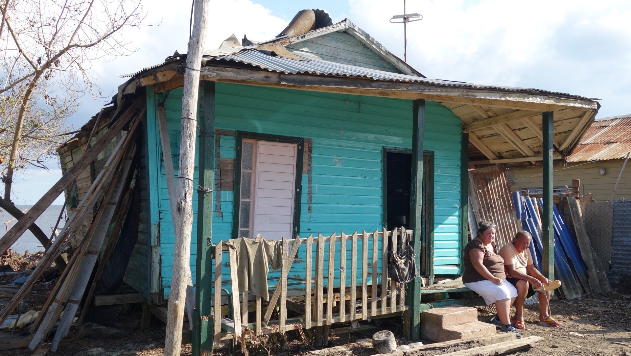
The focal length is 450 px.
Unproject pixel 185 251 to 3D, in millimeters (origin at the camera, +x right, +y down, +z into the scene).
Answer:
(-1190, 670, 4113)

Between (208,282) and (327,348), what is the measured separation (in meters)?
2.04

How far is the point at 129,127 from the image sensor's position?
20.1 feet

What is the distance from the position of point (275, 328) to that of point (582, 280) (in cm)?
728

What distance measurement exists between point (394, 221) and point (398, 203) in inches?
15.4

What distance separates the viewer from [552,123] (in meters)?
7.25

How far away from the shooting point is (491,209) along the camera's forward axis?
9.21 metres

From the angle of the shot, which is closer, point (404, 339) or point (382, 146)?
point (404, 339)

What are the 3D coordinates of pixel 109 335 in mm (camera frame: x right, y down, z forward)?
(-2801, 2136, 6102)

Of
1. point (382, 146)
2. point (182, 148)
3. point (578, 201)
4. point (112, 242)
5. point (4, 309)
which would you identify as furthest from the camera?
point (578, 201)

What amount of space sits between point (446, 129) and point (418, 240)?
3.14 m

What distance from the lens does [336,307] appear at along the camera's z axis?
21.7 feet

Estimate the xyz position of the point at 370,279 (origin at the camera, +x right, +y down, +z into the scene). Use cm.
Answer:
(92, 168, 745)

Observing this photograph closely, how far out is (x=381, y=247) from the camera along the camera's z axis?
794cm

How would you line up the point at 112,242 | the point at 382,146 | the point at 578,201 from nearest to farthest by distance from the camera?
the point at 112,242, the point at 382,146, the point at 578,201

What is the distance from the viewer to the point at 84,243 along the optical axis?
5.88m

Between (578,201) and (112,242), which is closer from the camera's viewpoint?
(112,242)

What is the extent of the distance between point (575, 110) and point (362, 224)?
3981mm

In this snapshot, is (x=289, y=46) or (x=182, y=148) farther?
(x=289, y=46)

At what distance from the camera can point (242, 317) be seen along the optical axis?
5207 mm

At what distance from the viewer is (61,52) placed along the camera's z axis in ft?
29.3

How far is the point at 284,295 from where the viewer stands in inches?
193

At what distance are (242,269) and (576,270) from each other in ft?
25.0
